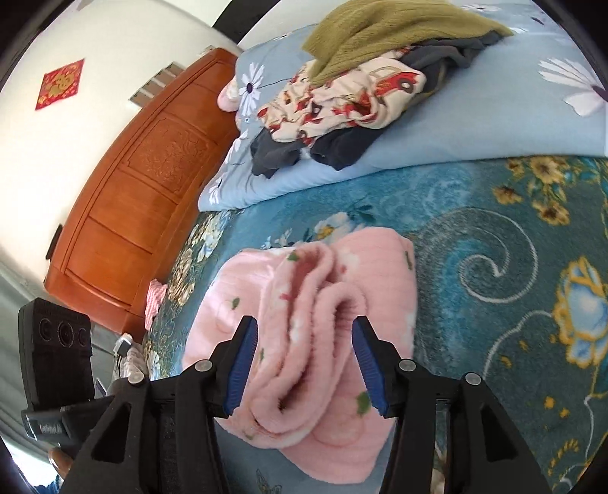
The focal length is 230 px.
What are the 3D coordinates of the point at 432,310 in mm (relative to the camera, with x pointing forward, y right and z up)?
(182, 115, -44)

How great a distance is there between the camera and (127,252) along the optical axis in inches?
32.37

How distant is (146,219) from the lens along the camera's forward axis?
0.87 metres

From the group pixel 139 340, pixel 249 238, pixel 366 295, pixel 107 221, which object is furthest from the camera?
pixel 139 340

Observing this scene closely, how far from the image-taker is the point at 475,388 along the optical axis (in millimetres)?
55

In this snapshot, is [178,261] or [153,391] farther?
[178,261]

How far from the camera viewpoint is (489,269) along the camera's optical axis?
0.512 ft

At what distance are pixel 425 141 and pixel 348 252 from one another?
0.609 ft

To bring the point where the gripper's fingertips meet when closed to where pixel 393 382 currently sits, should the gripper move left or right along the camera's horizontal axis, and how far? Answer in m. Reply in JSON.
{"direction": "right", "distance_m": 0.031}

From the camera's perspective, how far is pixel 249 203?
58.5 cm

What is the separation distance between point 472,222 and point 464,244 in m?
0.03

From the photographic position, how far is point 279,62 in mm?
658

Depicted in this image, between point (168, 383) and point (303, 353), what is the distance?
0.08 m

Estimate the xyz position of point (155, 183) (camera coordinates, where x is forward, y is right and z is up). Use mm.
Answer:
(883, -684, 358)

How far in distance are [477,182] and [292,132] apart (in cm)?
28.4

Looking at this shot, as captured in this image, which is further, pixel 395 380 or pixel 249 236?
pixel 249 236

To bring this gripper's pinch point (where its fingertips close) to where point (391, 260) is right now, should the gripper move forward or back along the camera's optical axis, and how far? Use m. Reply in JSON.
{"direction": "forward", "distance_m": 0.049}

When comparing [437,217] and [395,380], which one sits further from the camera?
[437,217]

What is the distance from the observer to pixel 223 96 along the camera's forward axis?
93.2cm

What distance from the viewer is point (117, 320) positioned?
0.80m

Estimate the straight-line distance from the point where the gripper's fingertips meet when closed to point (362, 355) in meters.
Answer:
0.04

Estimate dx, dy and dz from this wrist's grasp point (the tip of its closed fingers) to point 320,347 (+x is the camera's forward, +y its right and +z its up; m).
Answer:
(0.007, 0.010, -0.016)

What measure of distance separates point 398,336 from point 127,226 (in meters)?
1.10

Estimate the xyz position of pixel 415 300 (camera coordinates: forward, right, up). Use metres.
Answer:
(0.169, 0.090, -0.032)

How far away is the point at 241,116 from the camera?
861 mm

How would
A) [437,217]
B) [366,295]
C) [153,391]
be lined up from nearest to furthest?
[153,391]
[366,295]
[437,217]

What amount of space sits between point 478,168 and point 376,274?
184mm
